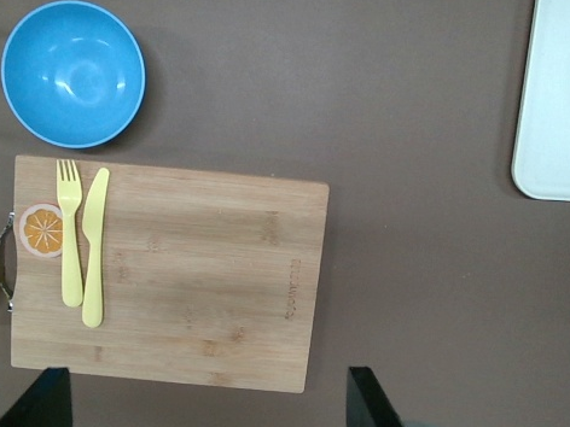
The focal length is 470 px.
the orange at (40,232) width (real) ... 4.5 cm
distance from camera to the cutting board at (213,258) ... 49.8 cm
